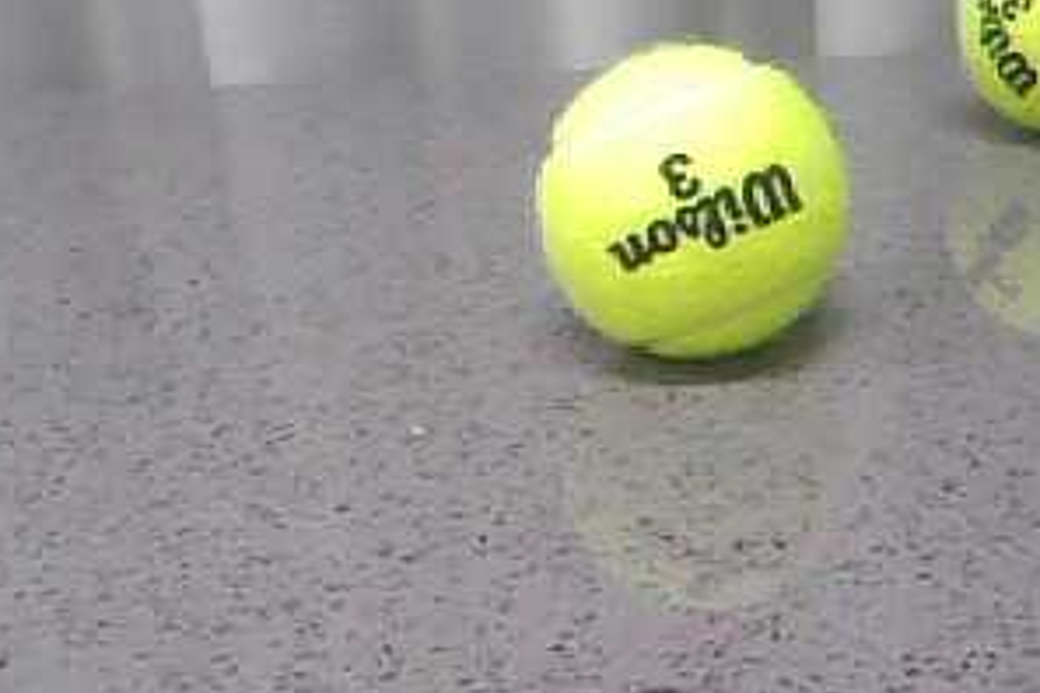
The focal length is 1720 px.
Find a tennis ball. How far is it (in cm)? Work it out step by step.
Location: (695, 173)
Endpoints: (537, 199), (849, 199)
Apparent size = 849 - 537 = 312 px
Physical size ≈ 6.4 cm
Distance = focal length × physical size / apparent size = 1720 × 6.4 / 312 = 35.3 cm
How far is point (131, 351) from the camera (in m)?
0.396
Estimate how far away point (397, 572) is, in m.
0.298
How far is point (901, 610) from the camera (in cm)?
27.8
